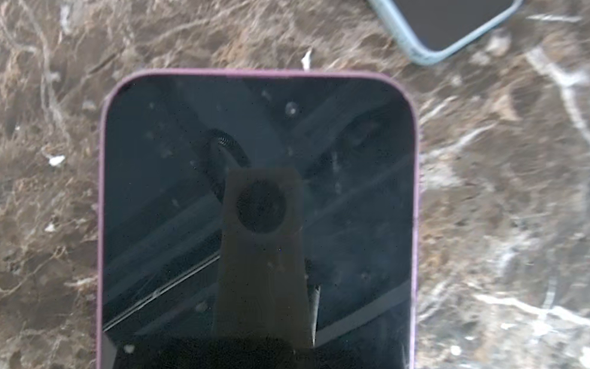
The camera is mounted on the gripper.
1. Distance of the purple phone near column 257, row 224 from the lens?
about 91 millimeters
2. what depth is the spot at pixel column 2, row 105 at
about 186 millimeters
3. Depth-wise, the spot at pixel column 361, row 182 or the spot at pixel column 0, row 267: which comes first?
the spot at pixel column 361, row 182
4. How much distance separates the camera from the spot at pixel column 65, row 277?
about 174 millimeters
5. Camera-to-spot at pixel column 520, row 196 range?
about 225 millimeters
